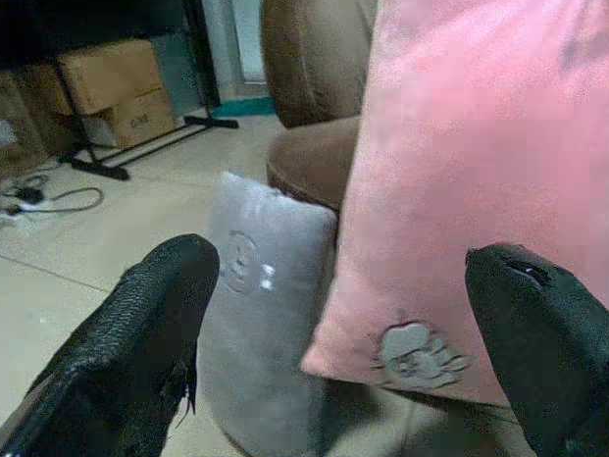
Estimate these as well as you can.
Which is at less depth: point (451,69) or the grey pillow at pixel (258,317)?
[1] the grey pillow at pixel (258,317) [2] point (451,69)
[2]
Which is at less depth: the pink pillow at pixel (482,171) or point (261,307)?
[1] the pink pillow at pixel (482,171) [2] point (261,307)
[1]
Which is at less depth: point (389,418) or point (293,433)?
[1] point (293,433) [2] point (389,418)
[1]
Which is at less depth: point (428,352) or point (54,272)?
[1] point (54,272) [2] point (428,352)
[2]
Given 40 cm, is point (460,137) nearer the camera than that?
[1] No [2] Yes
[2]
If I drew a straight line from the pink pillow at pixel (482,171) to point (261,307), how long would it be?
[1] 47 cm [2] 30 cm
[2]
